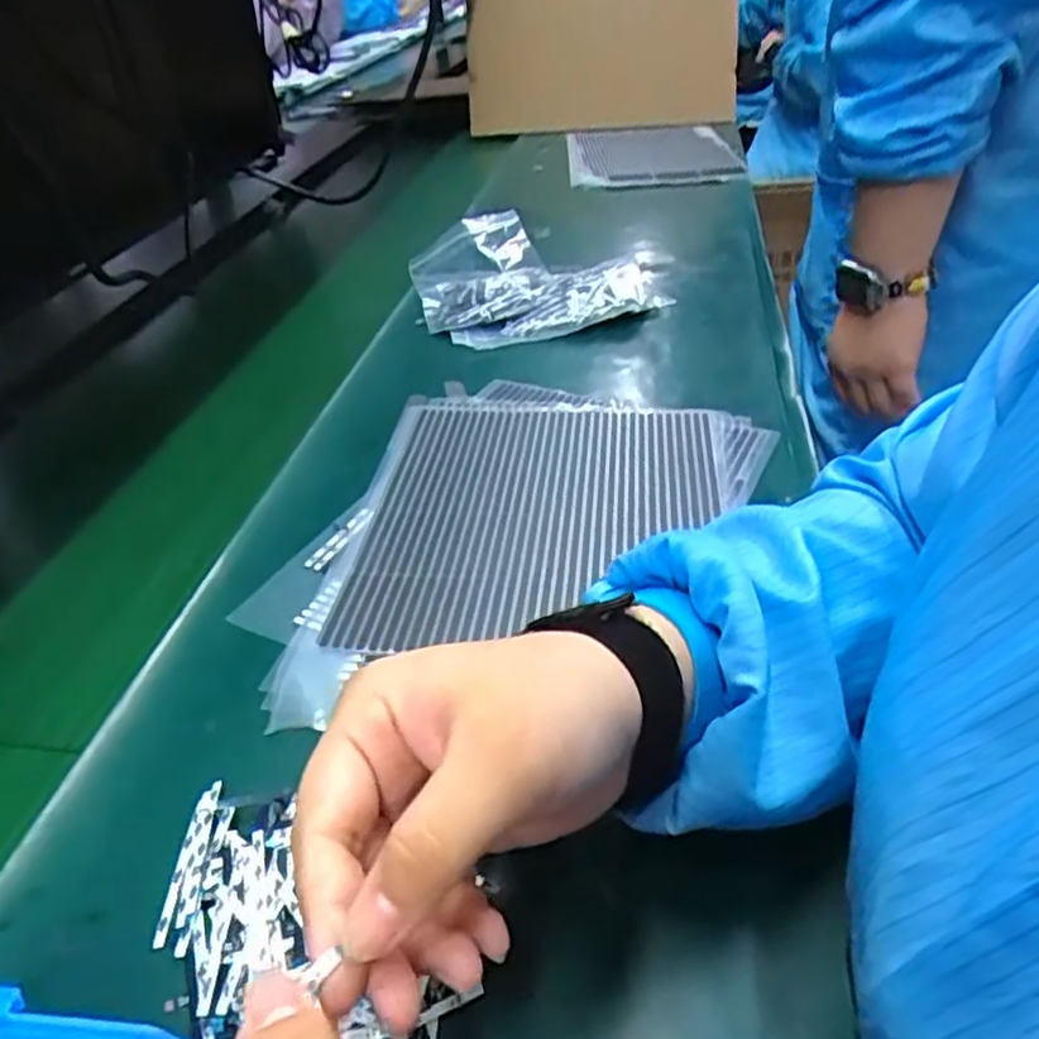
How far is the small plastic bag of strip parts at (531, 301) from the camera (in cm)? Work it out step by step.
Edges: (423, 318), (654, 278)
Real size: about 24.0 cm
Size in the image = sqrt((654 - 423)^2 + (318 - 278)^2) = 234 px
Focal length: about 800 px
Depth = focal length * real size / size in the image = 800 * 24.0 / 234 = 82.1 cm
